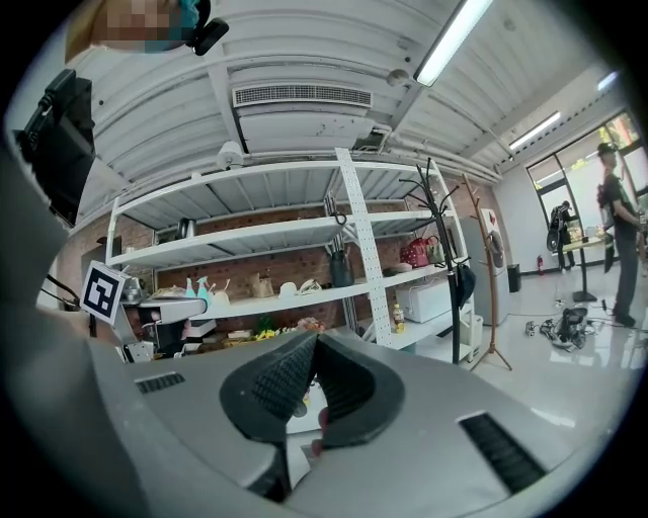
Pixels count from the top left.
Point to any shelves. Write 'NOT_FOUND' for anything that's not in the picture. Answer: (265, 305)
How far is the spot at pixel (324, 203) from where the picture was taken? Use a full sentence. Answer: The z-distance from the camera to the spot at pixel (324, 203) is 5.0 ft.
